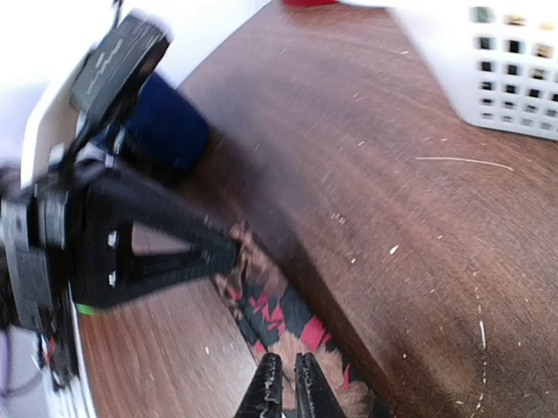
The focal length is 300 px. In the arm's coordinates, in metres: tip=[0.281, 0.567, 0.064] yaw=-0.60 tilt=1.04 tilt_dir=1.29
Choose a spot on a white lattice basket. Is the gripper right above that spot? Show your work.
White lattice basket: at (491, 51)
Going straight down, the gripper lands at: (325, 365)
Offset right in the picture ≈ 0.098 m
Offset up in the picture ≈ 0.083 m
Picture right, in the arm's axes = (cos(yaw), sin(yaw)) = (cos(-0.60), sin(-0.60)) = (0.825, -0.565)
Picture up, in the arm's axes = (-sin(yaw), cos(yaw)) = (0.565, 0.825)
Move = offset right × picture right + offset up × picture up = 0.098 × (0.825, -0.565) + 0.083 × (0.565, 0.825) = (0.128, 0.013) m
Target = tip + move = (0.281, 0.567) + (0.128, 0.013) = (0.409, 0.580) m
Distance to move = √(0.128² + 0.013²) = 0.129 m
Lined up (within 0.02 m)? 0.129 ≥ 0.02, so no
